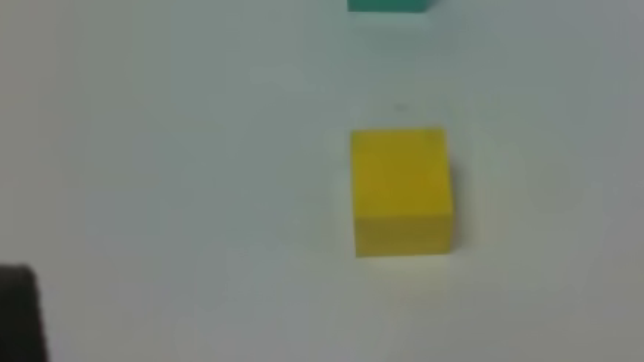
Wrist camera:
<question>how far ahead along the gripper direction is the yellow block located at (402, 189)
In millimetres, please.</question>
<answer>Around 212 millimetres</answer>
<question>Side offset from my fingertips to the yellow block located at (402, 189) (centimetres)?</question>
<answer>3 centimetres right</answer>
